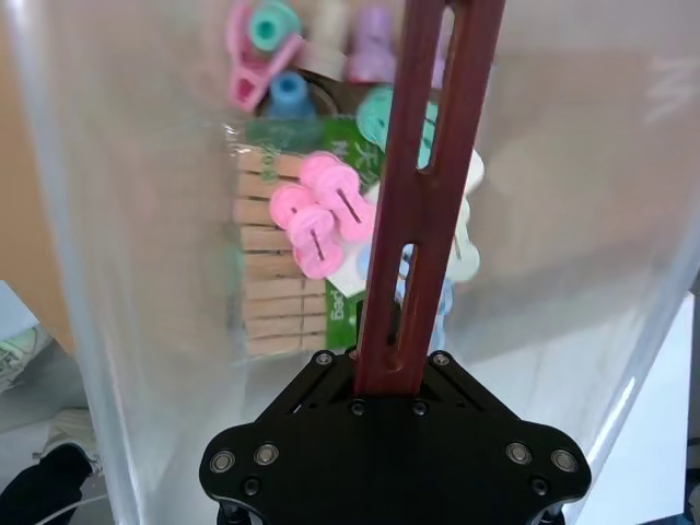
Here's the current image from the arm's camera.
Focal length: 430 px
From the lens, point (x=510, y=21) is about 25.3cm away.
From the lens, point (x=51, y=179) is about 26.0cm away.
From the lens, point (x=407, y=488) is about 10.0cm away.
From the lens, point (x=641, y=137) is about 29.7cm away.
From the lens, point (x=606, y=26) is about 25.9cm away.
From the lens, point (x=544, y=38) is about 25.9cm away.
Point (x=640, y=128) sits 29.4cm from the camera.
